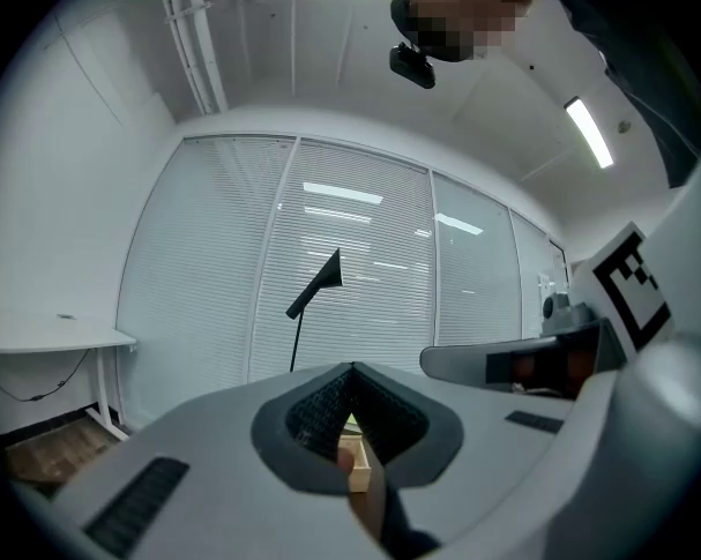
The depth at pixel (329, 204) is 1.024 m.
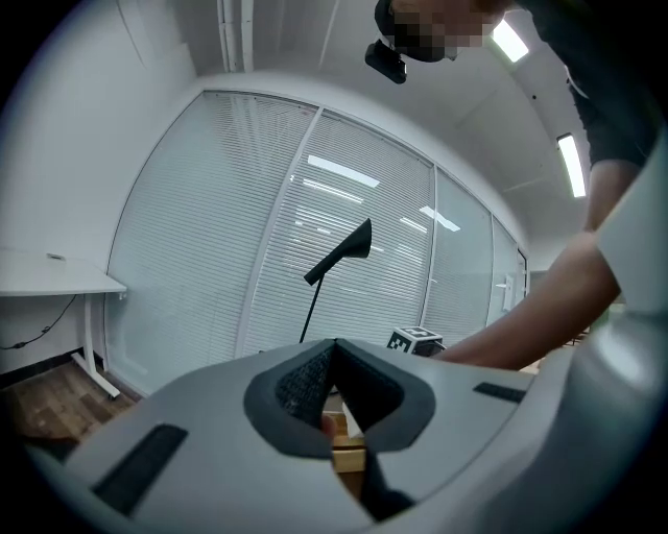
The depth at pixel (416, 265) is 0.999 m.
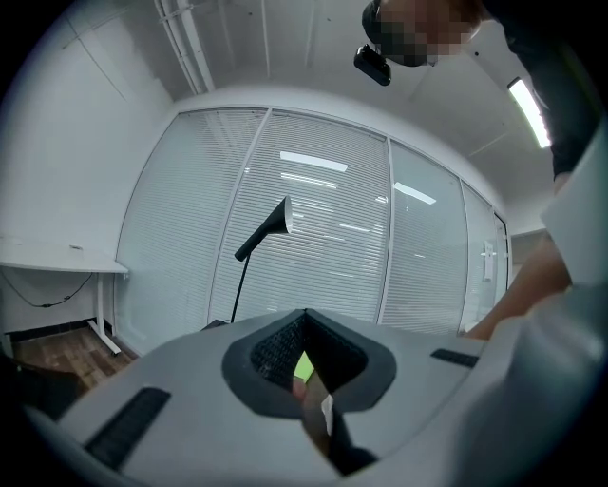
The depth at pixel (323, 112) is 0.980 m.
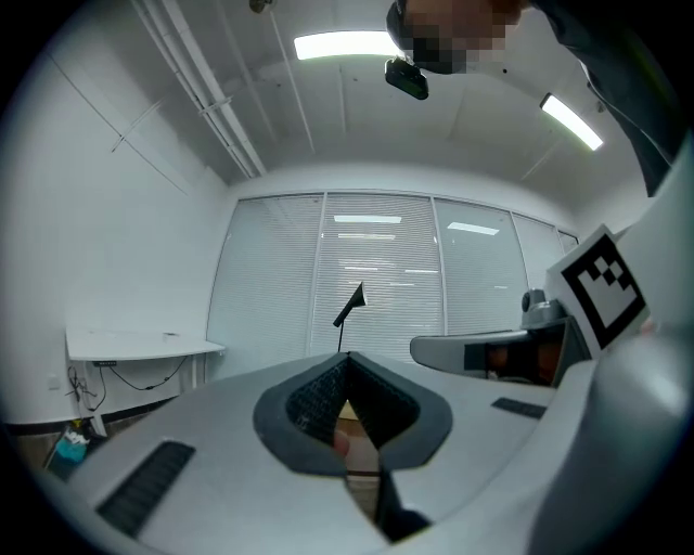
The depth at pixel (331, 223) is 1.458 m.
